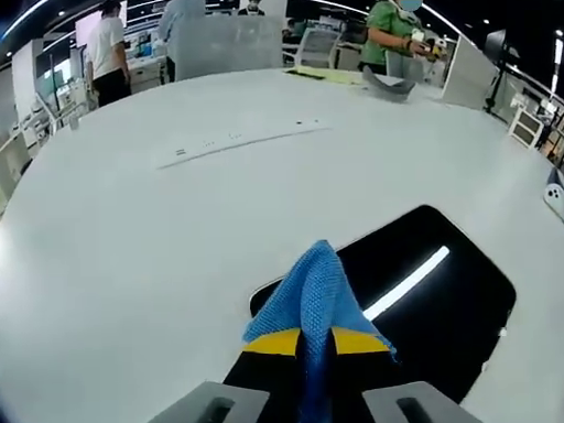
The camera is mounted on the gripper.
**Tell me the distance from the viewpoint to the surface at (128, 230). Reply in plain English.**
19.8 cm.

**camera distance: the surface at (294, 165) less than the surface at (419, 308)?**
No.

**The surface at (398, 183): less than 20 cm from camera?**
No.

